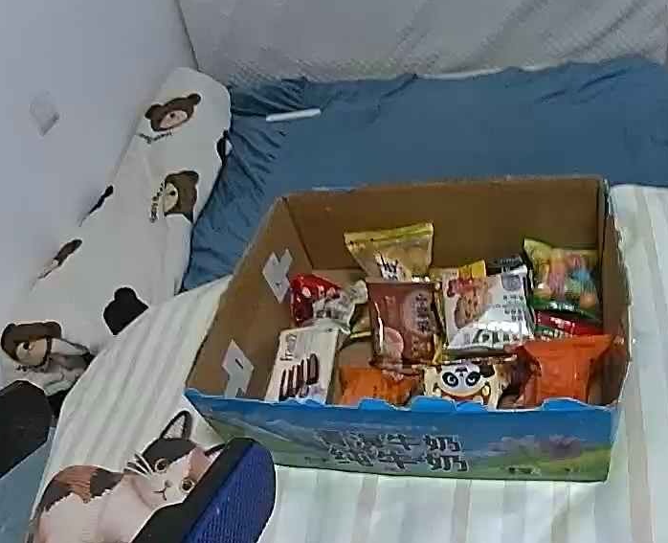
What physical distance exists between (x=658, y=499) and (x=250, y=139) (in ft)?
4.617

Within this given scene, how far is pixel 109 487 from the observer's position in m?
0.501

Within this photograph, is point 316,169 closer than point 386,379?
No

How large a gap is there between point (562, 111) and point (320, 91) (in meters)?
0.694

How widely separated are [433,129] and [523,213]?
0.968m

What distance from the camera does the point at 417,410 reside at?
0.349 m

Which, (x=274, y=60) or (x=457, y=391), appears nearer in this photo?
(x=457, y=391)

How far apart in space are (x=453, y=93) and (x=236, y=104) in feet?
2.107

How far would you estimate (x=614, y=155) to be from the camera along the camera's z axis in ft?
3.719

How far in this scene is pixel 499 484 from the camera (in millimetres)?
398

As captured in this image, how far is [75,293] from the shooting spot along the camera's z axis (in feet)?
3.549

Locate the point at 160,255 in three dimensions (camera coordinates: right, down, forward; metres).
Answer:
(-0.374, -0.033, 1.218)

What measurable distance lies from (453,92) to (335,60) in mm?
387

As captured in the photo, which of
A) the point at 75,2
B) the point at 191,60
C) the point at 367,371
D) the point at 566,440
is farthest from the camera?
the point at 191,60

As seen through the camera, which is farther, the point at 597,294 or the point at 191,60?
the point at 191,60

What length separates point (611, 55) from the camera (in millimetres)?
1448

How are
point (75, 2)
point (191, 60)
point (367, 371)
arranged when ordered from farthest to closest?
point (191, 60), point (75, 2), point (367, 371)

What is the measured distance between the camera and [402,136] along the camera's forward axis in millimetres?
1405

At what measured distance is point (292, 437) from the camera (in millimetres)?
420

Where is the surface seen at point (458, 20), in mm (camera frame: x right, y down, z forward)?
(311, -693, 1501)

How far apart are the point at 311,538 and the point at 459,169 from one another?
979mm

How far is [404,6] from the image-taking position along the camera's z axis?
4.957ft

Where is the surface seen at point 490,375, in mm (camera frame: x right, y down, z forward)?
(106, 72, 391)
